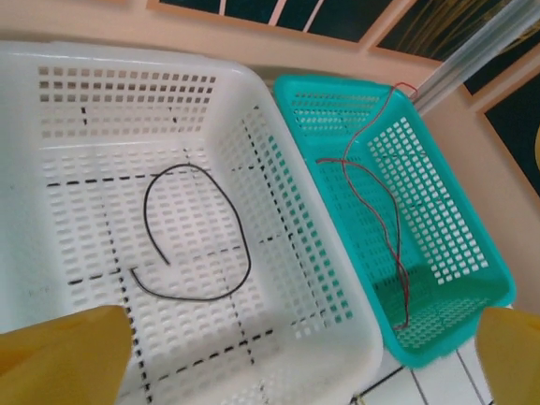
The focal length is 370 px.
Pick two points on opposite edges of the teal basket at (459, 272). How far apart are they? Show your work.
Actual span ~ 35.2 cm
Opposite edges: (345, 80), (462, 342)
Span in the image = sqrt((462 - 345)**2 + (342 - 80)**2) = 287 px
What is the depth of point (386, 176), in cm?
60.2
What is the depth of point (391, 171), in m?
0.596
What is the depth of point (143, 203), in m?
0.385
